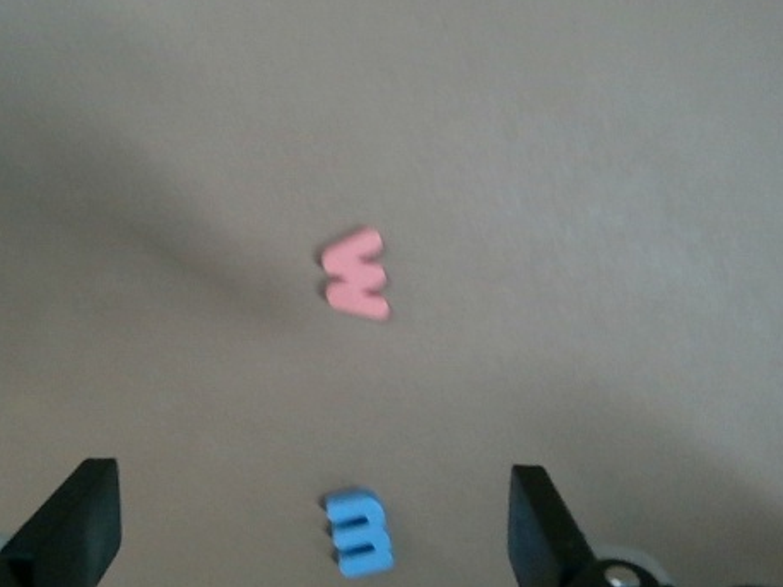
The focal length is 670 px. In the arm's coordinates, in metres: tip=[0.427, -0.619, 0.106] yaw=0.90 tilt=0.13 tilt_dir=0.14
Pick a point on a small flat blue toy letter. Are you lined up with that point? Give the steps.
Small flat blue toy letter: at (359, 533)
Spot straight below the gripper: (306, 348)
Error right in the image ≈ 0.020 m
Error up in the image ≈ -0.083 m
Image right, in the arm's axes = (cos(yaw), sin(yaw)) = (cos(0.90), sin(0.90)) = (0.622, 0.783)
Image up, in the arm's axes = (-sin(yaw), cos(yaw)) = (-0.783, 0.622)
Move = error right × image right + error up × image up = 0.020 × (0.622, 0.783) + (-0.083) × (-0.783, 0.622) = (0.077, -0.036) m
Goal = tip + move = (0.427, -0.619) + (0.077, -0.036) = (0.504, -0.655) m
Distance to move = √(0.077² + (-0.036)²) = 0.085 m
Lined up (within 0.02 m)? 0.085 ≥ 0.02, so no
